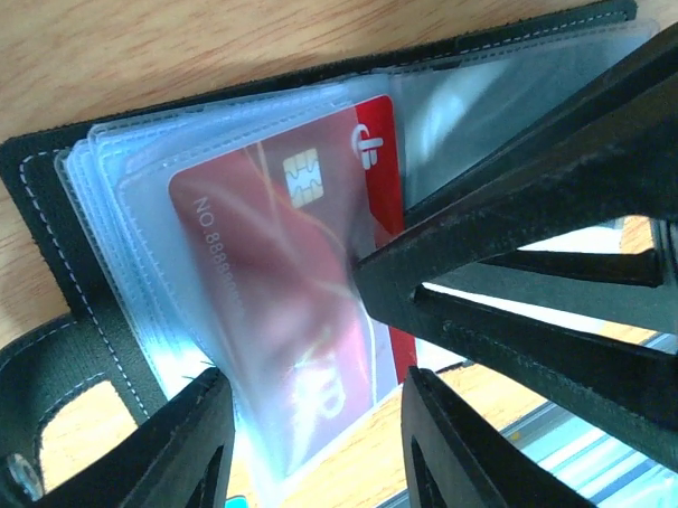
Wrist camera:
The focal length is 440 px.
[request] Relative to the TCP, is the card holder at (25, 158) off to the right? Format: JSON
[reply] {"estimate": false}
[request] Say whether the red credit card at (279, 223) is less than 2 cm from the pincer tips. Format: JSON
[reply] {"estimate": false}
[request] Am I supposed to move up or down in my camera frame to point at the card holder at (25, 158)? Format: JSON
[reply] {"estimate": "up"}
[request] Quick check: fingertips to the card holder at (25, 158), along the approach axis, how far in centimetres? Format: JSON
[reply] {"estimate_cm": 1.0}
